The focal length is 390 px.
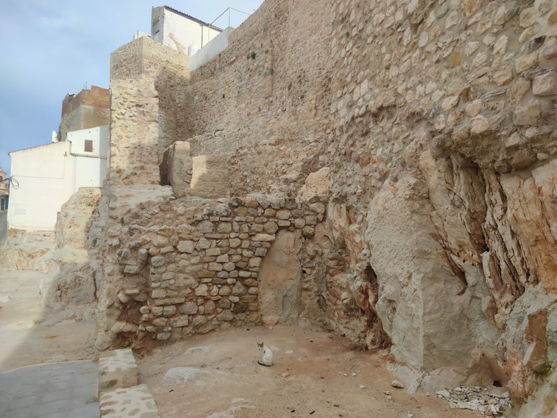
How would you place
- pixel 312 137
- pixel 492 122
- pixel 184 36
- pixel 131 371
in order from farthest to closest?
pixel 184 36 > pixel 312 137 > pixel 131 371 > pixel 492 122

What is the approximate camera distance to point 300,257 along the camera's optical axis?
17.8 ft

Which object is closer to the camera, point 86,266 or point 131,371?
point 131,371

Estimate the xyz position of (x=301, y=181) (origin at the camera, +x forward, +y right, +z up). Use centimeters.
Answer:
(686, 39, 47)

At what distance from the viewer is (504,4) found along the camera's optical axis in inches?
92.9

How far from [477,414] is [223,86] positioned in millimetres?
16006

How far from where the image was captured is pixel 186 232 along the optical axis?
199 inches

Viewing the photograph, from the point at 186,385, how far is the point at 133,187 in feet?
13.6

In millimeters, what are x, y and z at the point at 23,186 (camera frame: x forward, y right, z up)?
(19234, -12543, 1108)

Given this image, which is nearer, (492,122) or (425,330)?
(492,122)

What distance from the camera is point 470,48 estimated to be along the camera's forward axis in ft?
8.57

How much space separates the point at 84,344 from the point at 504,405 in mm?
6299

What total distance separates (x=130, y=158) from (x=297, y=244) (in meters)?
4.16

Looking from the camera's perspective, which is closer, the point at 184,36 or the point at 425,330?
the point at 425,330

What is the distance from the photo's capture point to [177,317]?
4895 mm

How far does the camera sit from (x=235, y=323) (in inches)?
205

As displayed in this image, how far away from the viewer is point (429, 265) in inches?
124

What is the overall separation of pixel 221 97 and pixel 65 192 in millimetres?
9786

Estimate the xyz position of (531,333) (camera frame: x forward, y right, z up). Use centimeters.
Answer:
(226, 146, -72)

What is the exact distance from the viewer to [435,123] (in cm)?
288

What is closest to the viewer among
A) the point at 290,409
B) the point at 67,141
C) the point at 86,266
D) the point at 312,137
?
the point at 290,409

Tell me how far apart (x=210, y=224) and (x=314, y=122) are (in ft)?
17.7

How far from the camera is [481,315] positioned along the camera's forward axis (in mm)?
2947
